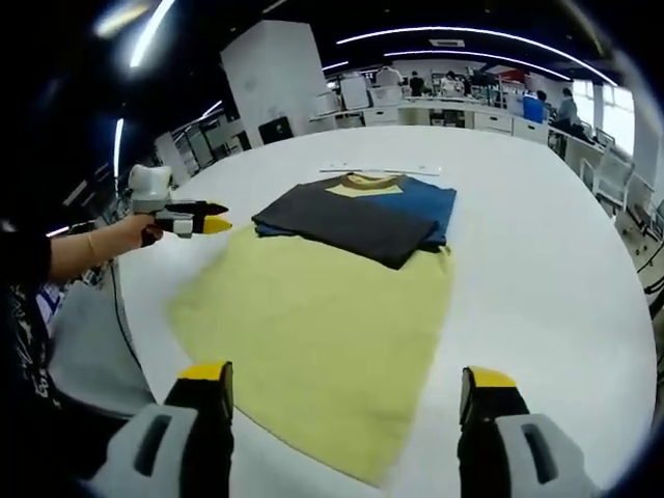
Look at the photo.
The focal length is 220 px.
point (x=300, y=376) depth = 6.4 inches
farther from viewpoint point (x=349, y=132) vs point (x=280, y=105) = point (x=280, y=105)
more distant: point (x=291, y=130) or point (x=245, y=194) = point (x=291, y=130)
